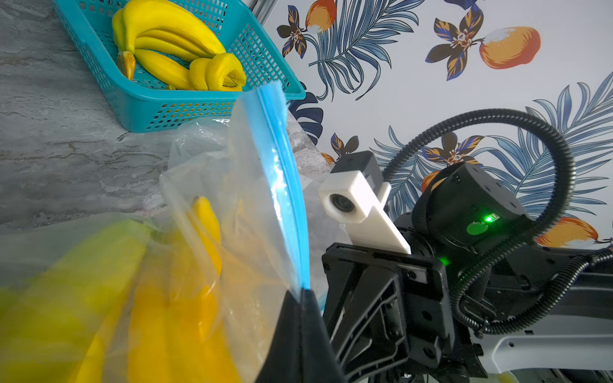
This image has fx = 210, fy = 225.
How far is the surface at <441, 41> from me, looking through this camera? Give it in centimetres. Answer in a sentence.
The surface at <441, 41> lies at roughly 46.6 cm from the camera.

The surface at <317, 116> is how far from the camera? Give it in centimetres. Answer in a sentence.
From where the picture was taken, the surface at <317, 116> is about 66.4 cm away.

Give me the range from the camera to the surface at <406, 304>. Give it in centimetres. Answer in a sentence.
Relative to the camera, the surface at <406, 304> sits at a depth of 17.4 cm.

Camera-to-surface at <214, 78> range? Give it in centimetres. Answer in a sentence.
The depth of the surface at <214, 78> is 32.2 cm.

I want to know how far the surface at <317, 116> is from the surface at <381, 199>. Give it in centimetres. Answer in a sentence.
The distance from the surface at <317, 116> to the surface at <381, 199> is 53.3 cm.

which is deeper the surface at <381, 199> or the surface at <431, 31>
Answer in a sentence.
In this photo, of the surface at <381, 199> and the surface at <431, 31>, the more distant one is the surface at <431, 31>.

So how far is the surface at <231, 67> from the surface at <406, 304>? Give it in centimetres. Answer in a sentence.
The distance from the surface at <231, 67> to the surface at <406, 304> is 38.1 cm.

